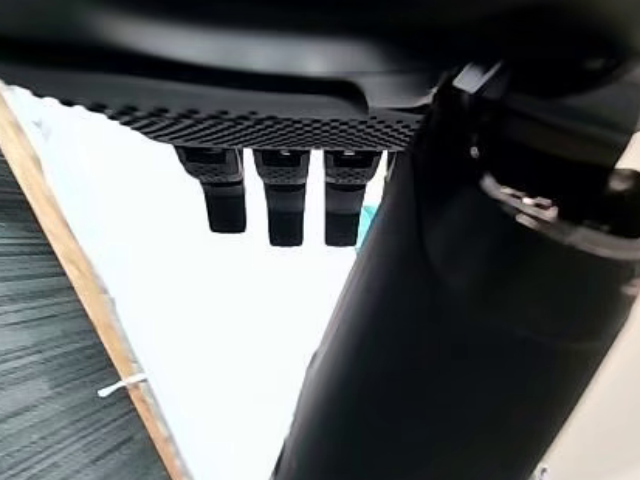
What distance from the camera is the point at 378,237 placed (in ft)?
0.215

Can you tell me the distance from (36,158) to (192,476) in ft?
1.434

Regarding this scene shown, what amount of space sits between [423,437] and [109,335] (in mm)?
592

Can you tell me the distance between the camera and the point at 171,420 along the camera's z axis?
0.569m

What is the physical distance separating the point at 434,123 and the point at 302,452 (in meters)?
0.056

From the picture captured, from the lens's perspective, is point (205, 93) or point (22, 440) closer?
point (205, 93)

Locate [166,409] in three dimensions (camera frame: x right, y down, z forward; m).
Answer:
(-0.185, 0.205, 0.570)

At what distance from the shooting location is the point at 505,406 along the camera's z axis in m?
0.062

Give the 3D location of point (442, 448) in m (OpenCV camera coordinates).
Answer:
(0.017, 0.029, 0.065)

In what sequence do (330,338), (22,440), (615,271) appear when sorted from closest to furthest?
(615,271) < (330,338) < (22,440)

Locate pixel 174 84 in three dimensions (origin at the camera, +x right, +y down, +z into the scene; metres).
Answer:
(-0.019, -0.020, 0.060)

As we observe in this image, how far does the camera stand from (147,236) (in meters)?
0.579

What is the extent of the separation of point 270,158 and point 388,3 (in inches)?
3.89

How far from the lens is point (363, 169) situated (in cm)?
14.7

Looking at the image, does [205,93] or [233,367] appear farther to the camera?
[233,367]

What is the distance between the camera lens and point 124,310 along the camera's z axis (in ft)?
1.902

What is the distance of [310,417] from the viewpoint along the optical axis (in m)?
0.075

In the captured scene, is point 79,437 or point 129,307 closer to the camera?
point 129,307

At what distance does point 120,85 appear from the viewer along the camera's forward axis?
61 millimetres

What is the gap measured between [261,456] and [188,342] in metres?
0.160

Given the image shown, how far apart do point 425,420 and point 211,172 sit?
12.2cm

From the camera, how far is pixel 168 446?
574 millimetres

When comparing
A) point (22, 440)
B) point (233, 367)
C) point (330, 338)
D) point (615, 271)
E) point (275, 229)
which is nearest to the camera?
point (615, 271)
